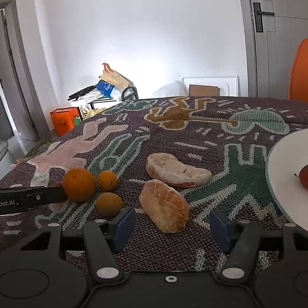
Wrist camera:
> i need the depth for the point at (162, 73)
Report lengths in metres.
1.755 metres
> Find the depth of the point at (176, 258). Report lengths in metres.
0.158 metres
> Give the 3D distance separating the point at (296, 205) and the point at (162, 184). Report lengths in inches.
5.2 inches
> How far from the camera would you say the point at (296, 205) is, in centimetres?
15.8 centimetres
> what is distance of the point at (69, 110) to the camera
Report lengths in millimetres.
2254 millimetres
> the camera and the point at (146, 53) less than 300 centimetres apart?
yes
